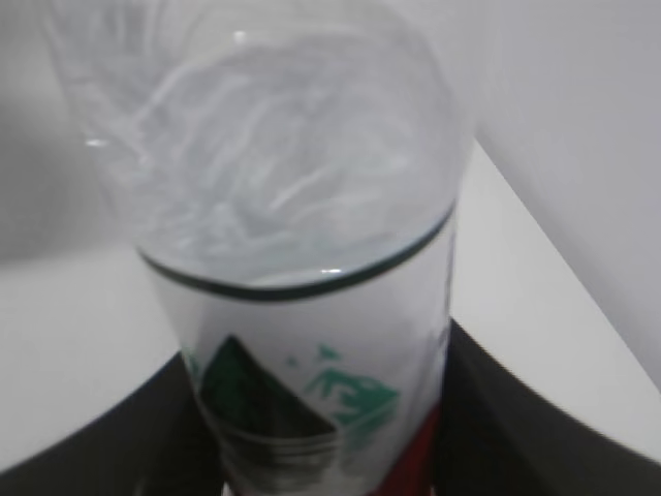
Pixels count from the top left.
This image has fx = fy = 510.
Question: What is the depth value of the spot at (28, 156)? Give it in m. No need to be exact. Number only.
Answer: 0.19

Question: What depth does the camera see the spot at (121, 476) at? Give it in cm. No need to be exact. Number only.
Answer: 6

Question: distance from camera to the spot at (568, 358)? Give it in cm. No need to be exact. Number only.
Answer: 30

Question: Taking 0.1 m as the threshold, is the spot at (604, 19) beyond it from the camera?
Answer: Yes.

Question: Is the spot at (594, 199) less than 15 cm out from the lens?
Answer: No.

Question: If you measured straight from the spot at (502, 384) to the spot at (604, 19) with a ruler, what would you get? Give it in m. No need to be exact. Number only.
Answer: 0.30

